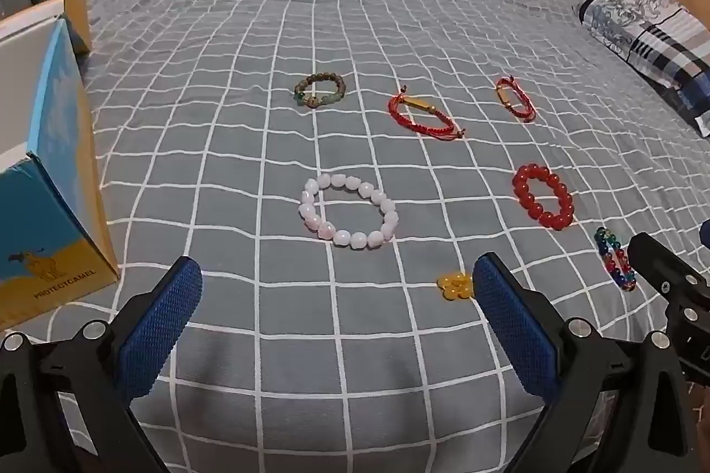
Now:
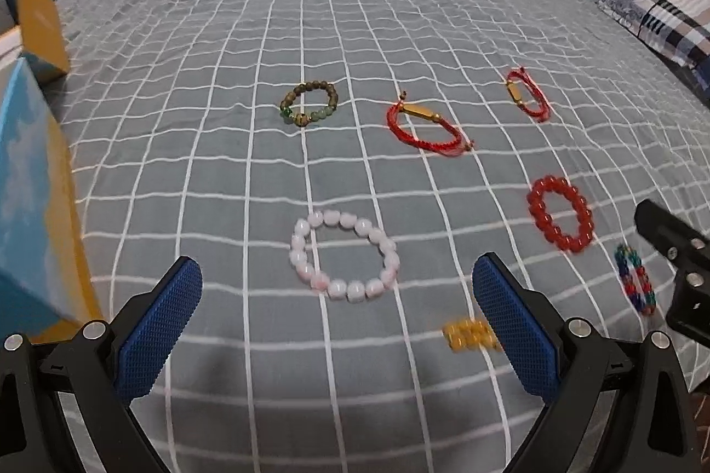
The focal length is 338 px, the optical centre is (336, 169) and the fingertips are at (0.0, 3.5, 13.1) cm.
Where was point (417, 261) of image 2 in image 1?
[414, 221]
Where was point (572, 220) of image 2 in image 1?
[554, 203]
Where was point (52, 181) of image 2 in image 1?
[80, 131]
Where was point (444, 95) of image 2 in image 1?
[439, 93]
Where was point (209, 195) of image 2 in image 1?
[228, 155]
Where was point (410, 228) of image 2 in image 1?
[408, 194]
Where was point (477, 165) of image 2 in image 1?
[467, 150]
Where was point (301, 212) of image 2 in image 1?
[311, 174]
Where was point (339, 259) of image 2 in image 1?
[344, 214]
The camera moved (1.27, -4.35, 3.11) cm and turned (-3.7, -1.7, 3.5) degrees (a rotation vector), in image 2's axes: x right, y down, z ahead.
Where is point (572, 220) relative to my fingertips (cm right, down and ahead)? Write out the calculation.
Same point in image 1: (554, 203)
Lens distortion: too large to triangulate
Estimated depth ≈ 24.1 cm
Right of the camera ≈ 20.7 cm
Down from the camera ≈ 4.5 cm
From the fingertips = (right, down, depth) - fingertips = (20.7, 4.5, 24.1) - (0.0, 3.5, 13.1) = (20.7, 1.0, 11.0) cm
Between the fingers? no
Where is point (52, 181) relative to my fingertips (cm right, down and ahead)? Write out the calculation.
Same point in image 1: (80, 131)
Lens distortion: too large to triangulate
Estimated depth ≈ 19.5 cm
Right of the camera ≈ -22.2 cm
Down from the camera ≈ 1.0 cm
From the fingertips = (right, down, depth) - fingertips = (-22.2, 1.0, 19.5) - (0.0, 3.5, 13.1) = (-22.2, -2.5, 6.4) cm
Between the fingers? no
